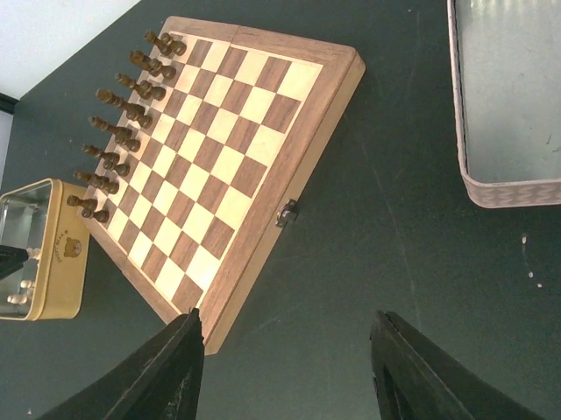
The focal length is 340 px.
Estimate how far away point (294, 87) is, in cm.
29.2
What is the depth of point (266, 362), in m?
0.280
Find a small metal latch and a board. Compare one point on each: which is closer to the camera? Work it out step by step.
Small metal latch: pixel (287, 214), depth ≈ 28.4 cm
Board: pixel (246, 117), depth ≈ 31.5 cm
Depths: 28.4 < 31.5
Closer to the camera: small metal latch
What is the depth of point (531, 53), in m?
0.218
